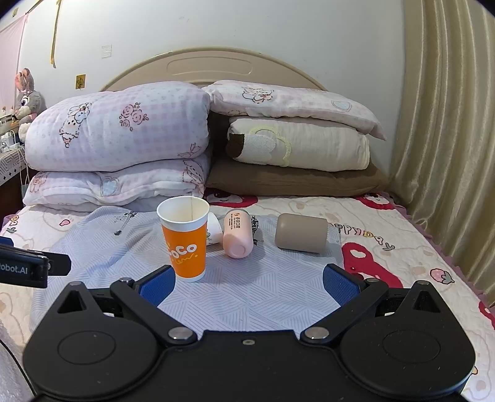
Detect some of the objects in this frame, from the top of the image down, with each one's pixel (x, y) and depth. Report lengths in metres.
1. beige headboard: [201, 66], 0.895 m
2. white pillow: [229, 97], 0.629 m
3. white pillow: [107, 131], 0.498 m
4. white pillow: [307, 143], 0.672 m
5. brown pillow: [226, 174], 0.712 m
6. white pillow: [79, 191], 0.550 m
7. orange paper cup: [183, 219], 0.395 m
8. brown cylindrical container: [297, 232], 0.457 m
9. white cup: [214, 234], 0.462 m
10. pink bottle: [238, 241], 0.433 m

